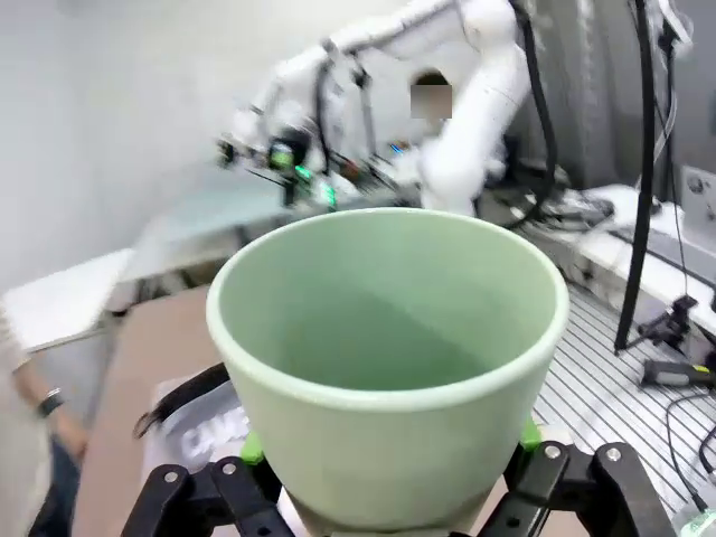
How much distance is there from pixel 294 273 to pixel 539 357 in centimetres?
7.2

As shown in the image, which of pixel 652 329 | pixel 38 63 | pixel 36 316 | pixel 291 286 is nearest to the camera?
pixel 291 286

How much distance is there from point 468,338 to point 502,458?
4.9cm

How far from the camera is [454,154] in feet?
2.295

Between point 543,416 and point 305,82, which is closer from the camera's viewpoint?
point 543,416

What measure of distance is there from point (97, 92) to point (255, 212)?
1.962 m

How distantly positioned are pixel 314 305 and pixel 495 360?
57 mm

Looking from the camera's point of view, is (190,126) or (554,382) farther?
(190,126)

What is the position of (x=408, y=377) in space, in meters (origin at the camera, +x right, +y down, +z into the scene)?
(0.017, 0.036, 0.140)

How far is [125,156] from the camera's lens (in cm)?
272.5

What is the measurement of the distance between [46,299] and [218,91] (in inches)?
93.73

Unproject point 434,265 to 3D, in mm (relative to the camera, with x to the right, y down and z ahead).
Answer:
(23, -3, 123)

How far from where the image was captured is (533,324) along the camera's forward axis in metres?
0.094

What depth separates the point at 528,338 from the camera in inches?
3.82

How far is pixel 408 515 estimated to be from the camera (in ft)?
0.253

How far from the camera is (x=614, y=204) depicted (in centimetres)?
107.3

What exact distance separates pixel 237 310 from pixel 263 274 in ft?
0.048

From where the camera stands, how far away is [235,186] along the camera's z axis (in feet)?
7.634

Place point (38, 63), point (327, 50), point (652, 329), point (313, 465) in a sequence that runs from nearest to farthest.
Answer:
point (313, 465), point (652, 329), point (327, 50), point (38, 63)

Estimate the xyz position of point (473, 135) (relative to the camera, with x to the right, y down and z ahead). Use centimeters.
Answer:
(20.9, -25.4, 69.2)

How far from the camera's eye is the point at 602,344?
737 mm

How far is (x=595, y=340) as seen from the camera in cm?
75.2
